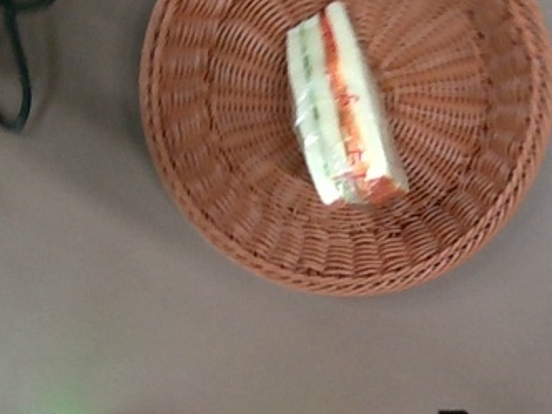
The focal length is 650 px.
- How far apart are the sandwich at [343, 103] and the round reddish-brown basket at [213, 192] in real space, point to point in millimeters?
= 144
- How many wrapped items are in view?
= There is one wrapped item in view.
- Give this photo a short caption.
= Wrapped sandwich in a woven basket
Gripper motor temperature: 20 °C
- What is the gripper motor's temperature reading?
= 20 °C
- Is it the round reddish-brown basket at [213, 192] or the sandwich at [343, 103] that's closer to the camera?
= sandwich
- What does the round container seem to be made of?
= It seems to be made of woven wicker or a similar woven material.
